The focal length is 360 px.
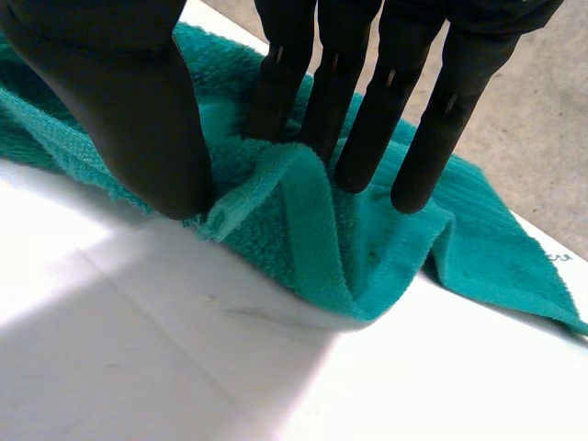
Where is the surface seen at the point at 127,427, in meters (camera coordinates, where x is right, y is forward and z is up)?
(-0.039, 0.086, -0.051)

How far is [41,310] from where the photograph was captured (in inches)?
3.85

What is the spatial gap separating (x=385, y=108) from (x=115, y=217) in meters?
0.11

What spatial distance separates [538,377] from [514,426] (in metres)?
0.06

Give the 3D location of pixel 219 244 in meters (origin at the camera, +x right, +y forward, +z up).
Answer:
(-0.030, 0.152, -0.011)

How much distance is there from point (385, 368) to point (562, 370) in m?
0.14

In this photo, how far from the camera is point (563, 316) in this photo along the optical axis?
0.25 metres

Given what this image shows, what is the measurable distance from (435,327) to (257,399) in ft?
0.37

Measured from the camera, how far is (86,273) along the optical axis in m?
0.11

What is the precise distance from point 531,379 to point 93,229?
221mm

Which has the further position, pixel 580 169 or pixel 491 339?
pixel 580 169

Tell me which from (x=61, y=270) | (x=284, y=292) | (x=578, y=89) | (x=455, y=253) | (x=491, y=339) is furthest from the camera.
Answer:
(x=578, y=89)

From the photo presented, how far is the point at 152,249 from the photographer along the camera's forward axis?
0.438ft

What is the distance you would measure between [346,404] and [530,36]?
0.55 meters

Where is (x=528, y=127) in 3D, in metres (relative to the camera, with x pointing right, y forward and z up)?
(0.335, 0.504, 0.127)

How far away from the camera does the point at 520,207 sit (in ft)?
1.76

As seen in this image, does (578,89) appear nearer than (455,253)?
No

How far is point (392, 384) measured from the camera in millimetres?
138

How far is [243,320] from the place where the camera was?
0.421 feet

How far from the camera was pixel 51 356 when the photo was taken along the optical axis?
9.0cm

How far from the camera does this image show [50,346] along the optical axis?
0.09 m

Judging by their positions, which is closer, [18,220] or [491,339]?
[18,220]

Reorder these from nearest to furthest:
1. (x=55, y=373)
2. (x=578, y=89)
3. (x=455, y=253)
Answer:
(x=55, y=373) → (x=455, y=253) → (x=578, y=89)
